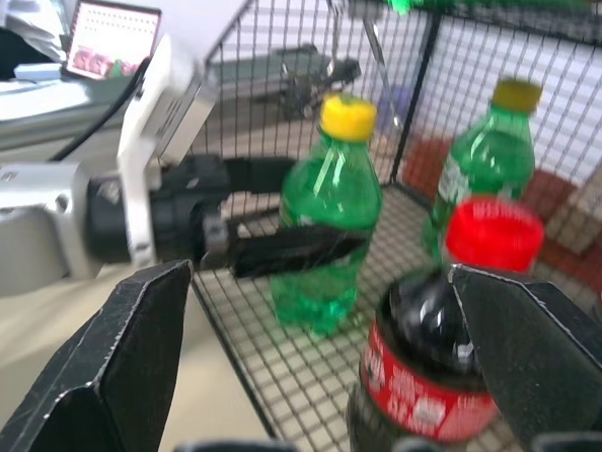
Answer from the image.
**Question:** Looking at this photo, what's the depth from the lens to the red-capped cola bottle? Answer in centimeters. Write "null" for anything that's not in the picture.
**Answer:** Estimated at 15.2 cm.

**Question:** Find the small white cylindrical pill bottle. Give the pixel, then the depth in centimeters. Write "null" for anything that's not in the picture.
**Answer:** null

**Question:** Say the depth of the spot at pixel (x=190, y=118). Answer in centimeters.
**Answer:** It's about 18.2 cm away.

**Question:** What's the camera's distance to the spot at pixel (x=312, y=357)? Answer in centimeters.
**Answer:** Around 27.1 cm.

